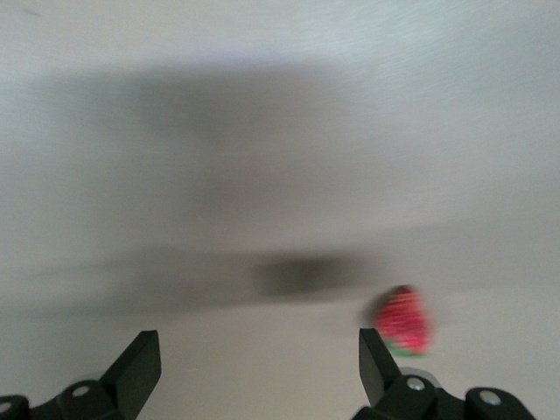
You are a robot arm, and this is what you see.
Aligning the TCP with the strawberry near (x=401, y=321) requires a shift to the right.
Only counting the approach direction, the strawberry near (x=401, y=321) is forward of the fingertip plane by 1.6 cm.
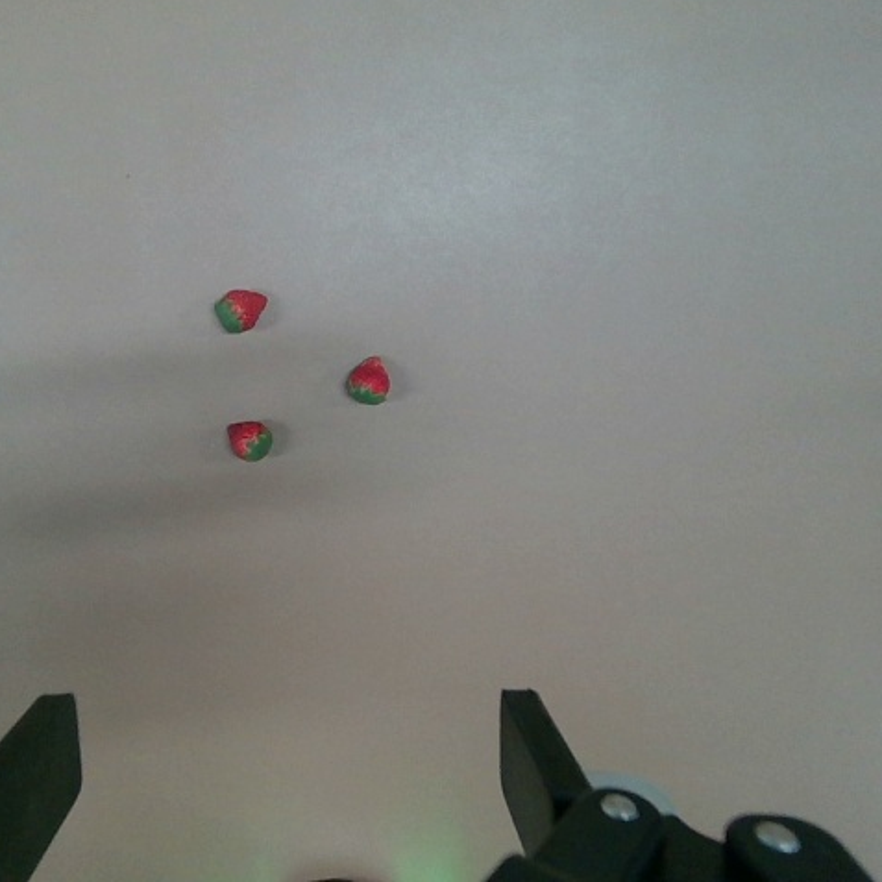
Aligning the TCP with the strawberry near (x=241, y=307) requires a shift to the left.
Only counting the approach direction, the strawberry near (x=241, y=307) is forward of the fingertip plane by 40.5 cm.
